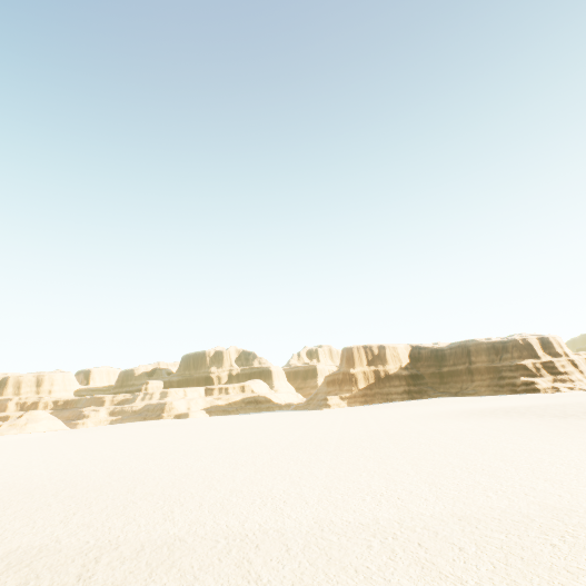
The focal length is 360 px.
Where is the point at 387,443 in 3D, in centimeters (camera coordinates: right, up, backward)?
(617, -1012, -2367)

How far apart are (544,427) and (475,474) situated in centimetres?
1615

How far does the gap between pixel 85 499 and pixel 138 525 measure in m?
5.43

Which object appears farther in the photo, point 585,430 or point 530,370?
point 530,370

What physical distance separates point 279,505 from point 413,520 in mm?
4266

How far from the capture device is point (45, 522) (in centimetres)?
1122

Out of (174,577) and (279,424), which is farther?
(279,424)

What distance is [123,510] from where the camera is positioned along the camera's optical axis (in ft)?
39.1

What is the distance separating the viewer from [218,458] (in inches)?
873

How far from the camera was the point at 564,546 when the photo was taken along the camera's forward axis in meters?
7.41

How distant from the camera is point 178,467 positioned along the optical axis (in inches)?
785

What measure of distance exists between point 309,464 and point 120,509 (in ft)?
30.5

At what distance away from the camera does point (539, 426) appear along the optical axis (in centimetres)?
2650

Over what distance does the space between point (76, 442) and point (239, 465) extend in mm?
38142

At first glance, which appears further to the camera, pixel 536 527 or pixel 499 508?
pixel 499 508

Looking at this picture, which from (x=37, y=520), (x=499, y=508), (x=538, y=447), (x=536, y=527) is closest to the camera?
(x=536, y=527)

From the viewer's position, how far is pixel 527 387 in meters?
74.8

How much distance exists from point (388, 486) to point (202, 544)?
715 cm

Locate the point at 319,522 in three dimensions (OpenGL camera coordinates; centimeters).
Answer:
(70, -637, -966)

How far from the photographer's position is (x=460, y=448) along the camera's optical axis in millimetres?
19608

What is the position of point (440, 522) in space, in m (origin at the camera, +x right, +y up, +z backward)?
(3.74, -5.91, -9.14)

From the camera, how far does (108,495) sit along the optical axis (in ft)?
47.1

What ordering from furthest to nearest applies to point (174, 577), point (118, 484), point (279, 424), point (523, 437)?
point (279, 424), point (523, 437), point (118, 484), point (174, 577)
